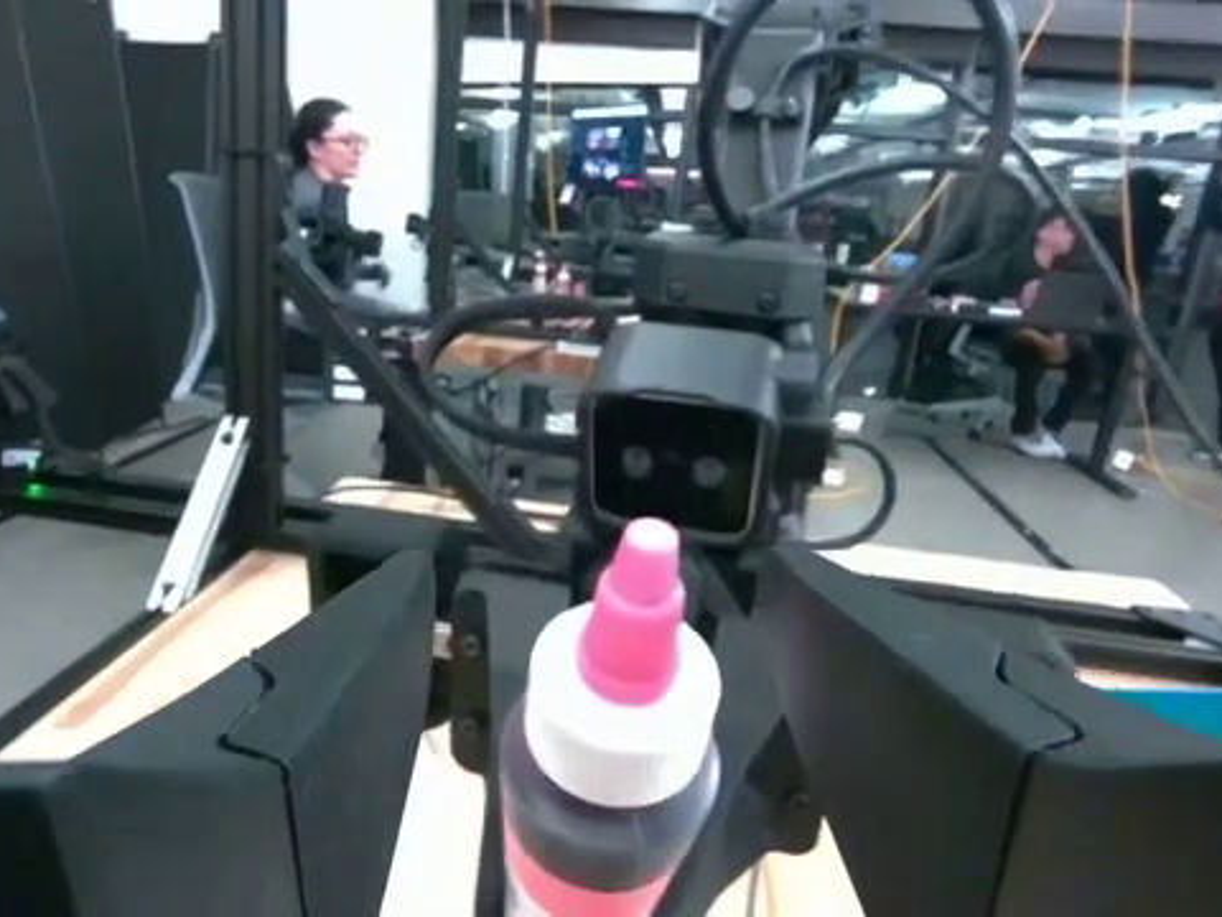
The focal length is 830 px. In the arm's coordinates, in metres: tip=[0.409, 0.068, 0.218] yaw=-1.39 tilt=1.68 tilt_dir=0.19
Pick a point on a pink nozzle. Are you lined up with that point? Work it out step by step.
Pink nozzle: pixel (637, 615)
Spot straight below the gripper: (621, 592)
Error right in the picture: about 0.002 m
Error up in the picture: about -0.005 m
Picture right, in the arm's axes = (cos(yaw), sin(yaw)) = (cos(-1.39), sin(-1.39)) = (0.180, -0.984)
Picture up, in the arm's axes = (-sin(yaw), cos(yaw)) = (0.984, 0.180)
Move = error right * picture right + error up * picture up = 0.002 * (0.180, -0.984) + (-0.005) * (0.984, 0.180) = (-0.005, -0.003) m
Goal = tip + move = (0.409, 0.068) + (-0.005, -0.003) = (0.404, 0.065) m
Distance to move = sqrt((-0.005)^2 + (-0.003)^2) = 0.006 m
Lined up (within 0.02 m)? 0.006 < 0.02, so yes
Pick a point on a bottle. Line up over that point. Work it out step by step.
Bottle: pixel (609, 760)
Spot straight below the gripper: (621, 592)
Error right in the picture: about 0.000 m
Error up in the picture: about -0.007 m
Picture right, in the arm's axes = (cos(yaw), sin(yaw)) = (cos(-1.39), sin(-1.39)) = (0.180, -0.984)
Picture up, in the arm's axes = (-sin(yaw), cos(yaw)) = (0.984, 0.180)
Move = error right * picture right + error up * picture up = 0.000 * (0.180, -0.984) + (-0.007) * (0.984, 0.180) = (-0.007, -0.001) m
Goal = tip + move = (0.409, 0.068) + (-0.007, -0.001) = (0.402, 0.067) m
Distance to move = sqrt((-0.007)^2 + (-0.001)^2) = 0.007 m
Already lined up (within 0.02 m)? 0.007 < 0.02, so yes
